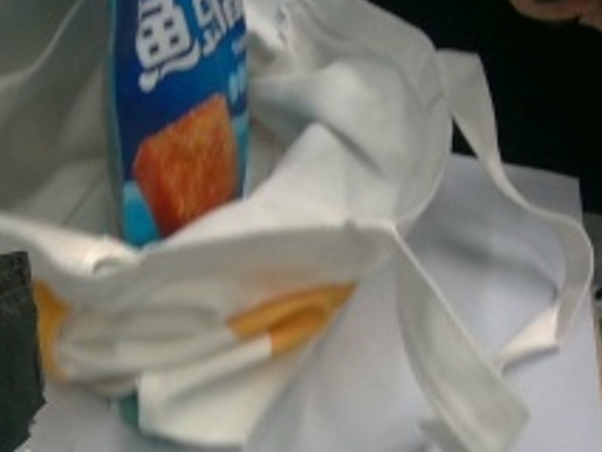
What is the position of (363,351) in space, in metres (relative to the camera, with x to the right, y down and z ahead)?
(0.033, 0.068, 0.330)

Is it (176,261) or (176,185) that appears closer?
(176,261)

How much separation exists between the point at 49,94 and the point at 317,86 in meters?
0.17

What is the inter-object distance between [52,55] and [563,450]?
1.057ft

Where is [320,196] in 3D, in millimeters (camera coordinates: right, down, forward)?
(10, -15, 328)

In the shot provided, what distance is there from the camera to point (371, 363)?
0.33 meters

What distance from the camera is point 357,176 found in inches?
14.96

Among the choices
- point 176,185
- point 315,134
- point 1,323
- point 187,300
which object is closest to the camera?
point 1,323

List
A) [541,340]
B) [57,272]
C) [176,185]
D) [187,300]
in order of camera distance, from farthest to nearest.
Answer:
[541,340] → [176,185] → [187,300] → [57,272]

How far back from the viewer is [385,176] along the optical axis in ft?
1.27

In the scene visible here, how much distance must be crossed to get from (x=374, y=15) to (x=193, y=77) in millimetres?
153

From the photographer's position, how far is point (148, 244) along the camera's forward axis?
0.31 m

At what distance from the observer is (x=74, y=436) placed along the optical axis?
0.905 feet

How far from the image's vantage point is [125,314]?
0.825 ft

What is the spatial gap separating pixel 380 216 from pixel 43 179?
0.20 meters

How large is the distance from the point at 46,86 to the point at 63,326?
0.468 feet

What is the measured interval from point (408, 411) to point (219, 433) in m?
0.10

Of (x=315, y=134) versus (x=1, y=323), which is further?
(x=315, y=134)

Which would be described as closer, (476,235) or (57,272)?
(57,272)

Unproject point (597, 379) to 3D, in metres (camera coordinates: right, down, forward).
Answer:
(0.159, 0.083, 0.328)

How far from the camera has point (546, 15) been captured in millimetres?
342

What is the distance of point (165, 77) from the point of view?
0.28m

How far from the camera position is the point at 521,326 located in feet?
1.17
